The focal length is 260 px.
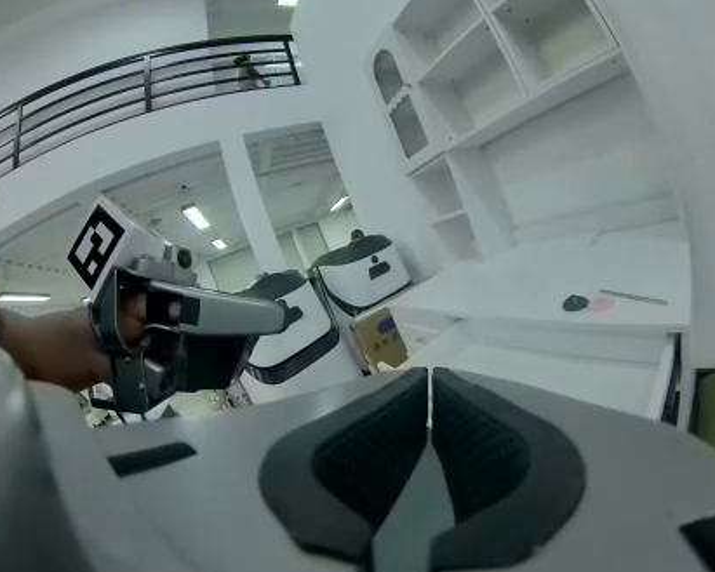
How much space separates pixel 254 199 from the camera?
226.0 centimetres

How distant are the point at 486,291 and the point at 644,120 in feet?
2.510

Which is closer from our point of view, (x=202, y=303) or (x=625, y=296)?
(x=202, y=303)

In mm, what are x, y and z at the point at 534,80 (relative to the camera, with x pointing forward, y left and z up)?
(513, -507, 617)

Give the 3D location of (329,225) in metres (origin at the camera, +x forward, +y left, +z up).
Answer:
(4.955, 0.548, 1.130)

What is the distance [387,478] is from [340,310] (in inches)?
67.62

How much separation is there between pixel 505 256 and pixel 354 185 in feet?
5.585

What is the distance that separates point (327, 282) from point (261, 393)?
0.784 m

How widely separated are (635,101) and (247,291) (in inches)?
70.09

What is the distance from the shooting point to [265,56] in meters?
2.389

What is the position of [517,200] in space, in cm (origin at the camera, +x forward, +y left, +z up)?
(95.0, -68.7, 36.1)

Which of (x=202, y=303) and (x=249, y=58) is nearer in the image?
(x=202, y=303)

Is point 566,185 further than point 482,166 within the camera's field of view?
No

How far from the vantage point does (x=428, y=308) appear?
848 millimetres

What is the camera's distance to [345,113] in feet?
6.348

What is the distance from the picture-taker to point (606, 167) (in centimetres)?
55.8

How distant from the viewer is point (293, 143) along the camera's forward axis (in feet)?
9.637

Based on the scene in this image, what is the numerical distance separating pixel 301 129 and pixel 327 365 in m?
2.282

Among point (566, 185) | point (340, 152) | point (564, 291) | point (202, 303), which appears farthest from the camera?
point (340, 152)

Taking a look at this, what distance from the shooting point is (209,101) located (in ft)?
6.713

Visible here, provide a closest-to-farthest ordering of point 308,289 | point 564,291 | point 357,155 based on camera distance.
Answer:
point 564,291, point 308,289, point 357,155

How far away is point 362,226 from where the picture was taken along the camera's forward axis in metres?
2.497

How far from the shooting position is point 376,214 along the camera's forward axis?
7.054 feet
